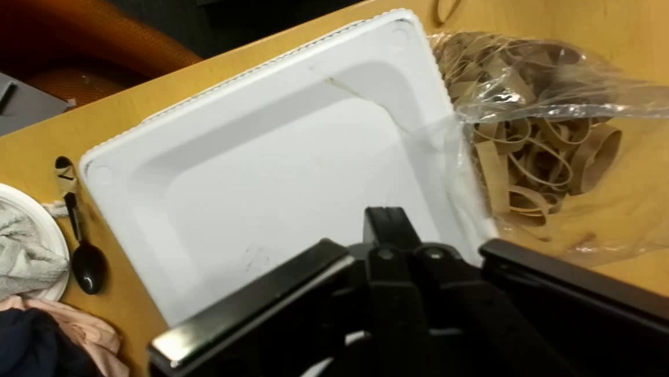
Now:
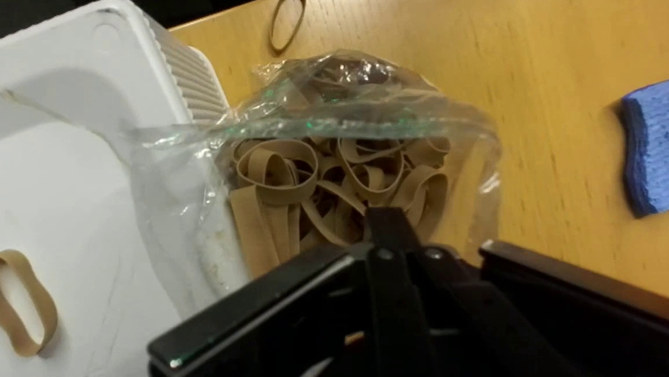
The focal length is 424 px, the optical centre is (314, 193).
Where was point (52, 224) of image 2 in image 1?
[348, 168]
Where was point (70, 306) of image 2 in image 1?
[355, 223]
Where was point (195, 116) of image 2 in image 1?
[448, 93]
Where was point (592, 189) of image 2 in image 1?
out of view
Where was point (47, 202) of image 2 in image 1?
[345, 154]
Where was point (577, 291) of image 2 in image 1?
on the gripper
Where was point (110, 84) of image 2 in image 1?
[398, 72]
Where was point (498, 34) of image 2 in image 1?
[625, 3]
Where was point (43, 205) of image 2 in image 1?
[343, 155]
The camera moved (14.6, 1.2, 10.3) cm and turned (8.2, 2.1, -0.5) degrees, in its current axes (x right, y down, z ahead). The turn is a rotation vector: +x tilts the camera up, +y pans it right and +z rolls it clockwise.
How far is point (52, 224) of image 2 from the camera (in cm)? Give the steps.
Same point in image 1: (348, 168)
Lens distortion: small
Without the rotation = (348, 168) rotated by (-8.2, -2.1, 0.5) degrees = (332, 229)
Parallax in x = 332 - 52 = 280 px
Pixels from centre = 332 - 314 = 18 px
Depth = (focal length * move right - pixels from centre * move ahead) / parallax = (424 * 14.6 - 18 * 10.3) / 280 = (6190.4 - 185.4) / 280 = 6005 / 280 = 21.4 cm
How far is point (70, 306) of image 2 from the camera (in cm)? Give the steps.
Same point in image 1: (355, 223)
Lens distortion: small
Without the rotation = (355, 223) rotated by (-8.2, -2.1, 0.5) degrees = (339, 285)
Parallax in x = 339 - 70 = 269 px
Pixels from centre = 339 - 314 = 25 px
Depth = (focal length * move right - pixels from centre * move ahead) / parallax = (424 * 14.6 - 25 * 10.3) / 269 = (6190.4 - 257.5) / 269 = 5932.9 / 269 = 22.1 cm
